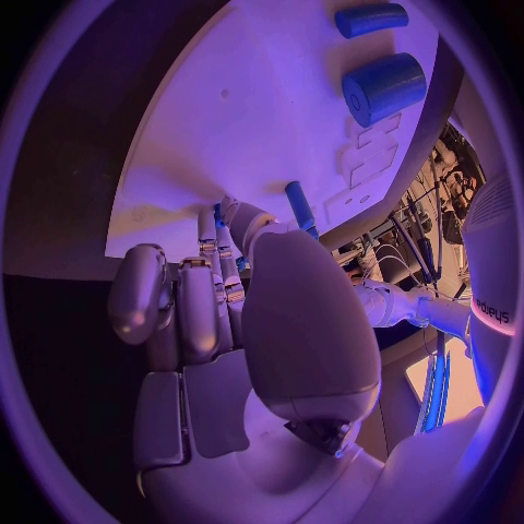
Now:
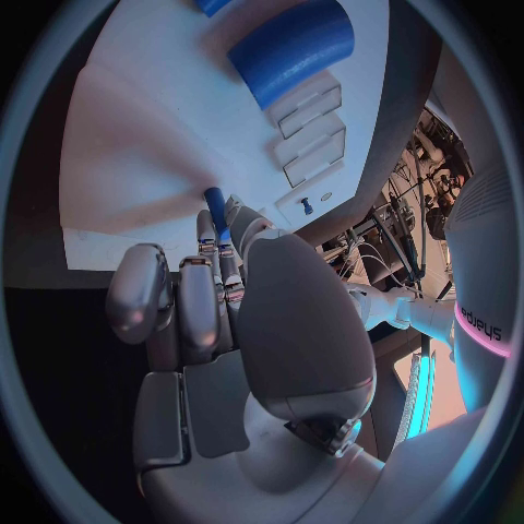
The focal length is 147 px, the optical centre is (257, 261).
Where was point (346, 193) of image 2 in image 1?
[378, 197]
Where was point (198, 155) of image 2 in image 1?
[288, 148]
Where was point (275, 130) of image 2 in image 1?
[348, 139]
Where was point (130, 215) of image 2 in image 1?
[201, 198]
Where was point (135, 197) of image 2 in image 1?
[216, 177]
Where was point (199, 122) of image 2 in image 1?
[301, 119]
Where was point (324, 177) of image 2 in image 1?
[368, 182]
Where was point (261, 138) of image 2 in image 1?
[337, 144]
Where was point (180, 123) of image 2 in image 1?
[287, 115]
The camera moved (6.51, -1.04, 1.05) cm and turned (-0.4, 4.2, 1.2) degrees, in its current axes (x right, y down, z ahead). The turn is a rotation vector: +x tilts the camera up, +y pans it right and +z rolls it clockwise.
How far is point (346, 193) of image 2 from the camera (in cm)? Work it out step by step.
In image 1: (378, 197)
Lens distortion: too large to triangulate
Estimated depth ≈ 26.9 cm
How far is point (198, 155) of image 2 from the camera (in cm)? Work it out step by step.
In image 1: (288, 148)
Lens distortion: too large to triangulate
Estimated depth ≈ 10.2 cm
